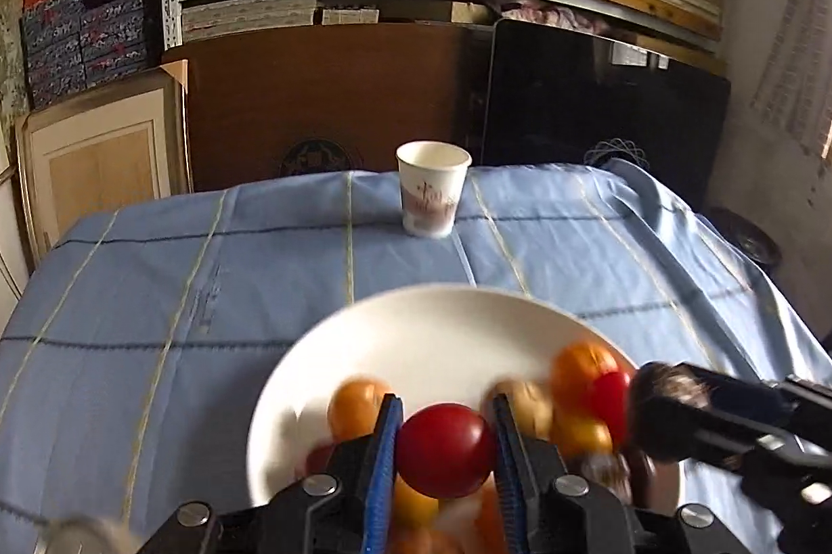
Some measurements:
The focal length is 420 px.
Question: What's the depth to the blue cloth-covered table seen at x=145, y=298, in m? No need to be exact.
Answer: 0.32 metres

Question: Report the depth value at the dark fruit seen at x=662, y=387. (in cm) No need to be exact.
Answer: 14 centimetres

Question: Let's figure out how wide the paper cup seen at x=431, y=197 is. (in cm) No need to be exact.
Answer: 6 centimetres

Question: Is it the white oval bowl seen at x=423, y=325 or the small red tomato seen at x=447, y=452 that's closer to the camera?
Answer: The small red tomato

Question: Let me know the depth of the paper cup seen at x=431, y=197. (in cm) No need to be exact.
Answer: 39 centimetres

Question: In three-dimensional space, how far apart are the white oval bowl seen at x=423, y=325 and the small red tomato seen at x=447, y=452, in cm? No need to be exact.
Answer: 20 centimetres

